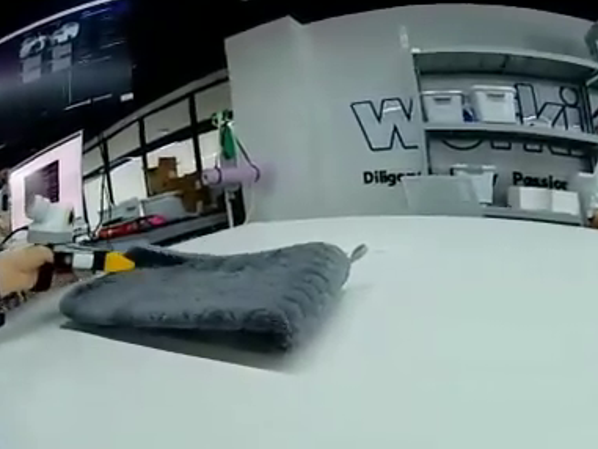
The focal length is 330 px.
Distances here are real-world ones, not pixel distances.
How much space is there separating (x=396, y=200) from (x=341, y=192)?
48.5cm

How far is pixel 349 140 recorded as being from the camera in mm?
2839

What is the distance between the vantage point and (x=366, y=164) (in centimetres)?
281.9

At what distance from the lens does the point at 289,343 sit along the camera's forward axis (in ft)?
0.762

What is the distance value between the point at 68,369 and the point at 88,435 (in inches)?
5.05

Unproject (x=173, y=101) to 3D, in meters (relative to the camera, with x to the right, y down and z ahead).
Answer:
(-1.685, -1.813, 4.204)

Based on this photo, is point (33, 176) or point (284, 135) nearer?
point (33, 176)

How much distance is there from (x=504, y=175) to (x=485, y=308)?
258.2 centimetres

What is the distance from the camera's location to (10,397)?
186 millimetres

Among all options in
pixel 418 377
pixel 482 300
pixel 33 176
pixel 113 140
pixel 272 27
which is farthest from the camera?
pixel 113 140

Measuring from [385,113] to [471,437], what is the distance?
2.851 metres

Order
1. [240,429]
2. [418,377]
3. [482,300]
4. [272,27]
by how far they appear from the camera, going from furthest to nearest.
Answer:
1. [272,27]
2. [482,300]
3. [418,377]
4. [240,429]

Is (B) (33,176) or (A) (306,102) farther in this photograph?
(A) (306,102)

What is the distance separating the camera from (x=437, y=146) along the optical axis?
8.320ft

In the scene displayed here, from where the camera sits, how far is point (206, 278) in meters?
0.362

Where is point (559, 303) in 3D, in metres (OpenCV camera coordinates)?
(0.285, 0.064, 0.273)

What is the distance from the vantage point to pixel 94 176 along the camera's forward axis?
200.18 inches

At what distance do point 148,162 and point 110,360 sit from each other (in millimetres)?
4865

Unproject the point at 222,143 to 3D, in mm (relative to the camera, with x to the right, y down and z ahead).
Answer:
(-628, -703, 2699)

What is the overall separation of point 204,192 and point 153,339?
2840 mm

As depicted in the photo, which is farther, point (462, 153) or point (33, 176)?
point (462, 153)

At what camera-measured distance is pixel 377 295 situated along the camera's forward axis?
356 millimetres

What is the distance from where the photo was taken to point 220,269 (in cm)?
38.8
